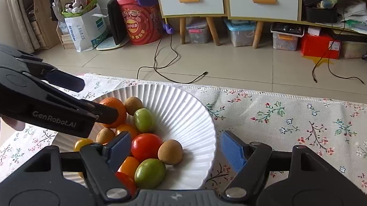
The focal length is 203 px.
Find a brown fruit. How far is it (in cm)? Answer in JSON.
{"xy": [170, 148], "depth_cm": 19.7}
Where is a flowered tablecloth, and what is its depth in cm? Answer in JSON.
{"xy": [313, 120], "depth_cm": 22.9}
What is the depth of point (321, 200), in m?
0.043
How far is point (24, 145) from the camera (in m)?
0.286
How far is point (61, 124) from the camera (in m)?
0.122
